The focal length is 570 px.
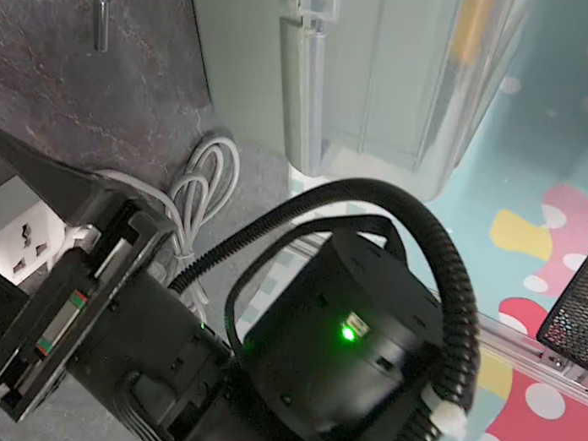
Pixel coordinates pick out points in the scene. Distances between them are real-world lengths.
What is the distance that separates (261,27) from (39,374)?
287 millimetres

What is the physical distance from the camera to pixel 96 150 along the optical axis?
40.8cm

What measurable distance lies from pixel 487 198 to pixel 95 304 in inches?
25.83

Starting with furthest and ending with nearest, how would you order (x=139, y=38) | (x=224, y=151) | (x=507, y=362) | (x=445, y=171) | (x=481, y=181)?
(x=507, y=362) > (x=481, y=181) > (x=224, y=151) > (x=445, y=171) > (x=139, y=38)

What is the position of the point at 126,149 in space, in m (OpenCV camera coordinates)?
(-0.136, -0.054, 0.443)

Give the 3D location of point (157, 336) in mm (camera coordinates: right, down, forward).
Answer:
(-58, 46, 235)

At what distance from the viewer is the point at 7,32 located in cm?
28.8

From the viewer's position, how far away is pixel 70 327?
216 mm

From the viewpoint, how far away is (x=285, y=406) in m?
0.221

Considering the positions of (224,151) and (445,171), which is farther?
(224,151)

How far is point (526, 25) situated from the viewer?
0.605 metres

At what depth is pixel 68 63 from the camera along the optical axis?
1.127 feet

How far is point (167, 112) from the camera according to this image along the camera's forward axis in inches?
18.95

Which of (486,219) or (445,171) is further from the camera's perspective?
(486,219)

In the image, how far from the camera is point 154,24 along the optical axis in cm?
41.6

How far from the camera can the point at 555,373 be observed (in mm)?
948

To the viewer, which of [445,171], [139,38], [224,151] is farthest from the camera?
[224,151]

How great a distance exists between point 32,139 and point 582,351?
51.9 cm

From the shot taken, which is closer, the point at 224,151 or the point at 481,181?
the point at 224,151

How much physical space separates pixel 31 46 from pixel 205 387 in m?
0.214

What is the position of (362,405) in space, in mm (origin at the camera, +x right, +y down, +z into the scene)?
(20, 60, 215)

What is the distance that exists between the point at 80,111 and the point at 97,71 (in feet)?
0.096

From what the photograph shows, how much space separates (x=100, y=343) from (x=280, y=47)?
10.40 inches
